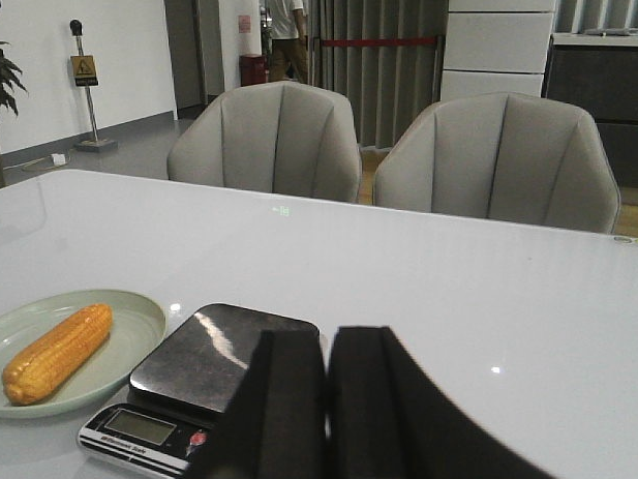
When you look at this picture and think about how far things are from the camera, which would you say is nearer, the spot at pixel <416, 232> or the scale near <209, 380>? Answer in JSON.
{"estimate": "scale near <209, 380>"}
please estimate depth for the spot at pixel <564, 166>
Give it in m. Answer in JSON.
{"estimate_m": 1.017}
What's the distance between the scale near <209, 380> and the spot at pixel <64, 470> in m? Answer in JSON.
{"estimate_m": 0.125}
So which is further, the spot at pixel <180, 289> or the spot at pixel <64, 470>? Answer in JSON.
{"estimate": "spot at pixel <180, 289>"}
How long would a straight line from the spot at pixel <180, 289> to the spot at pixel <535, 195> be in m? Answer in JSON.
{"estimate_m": 0.764}
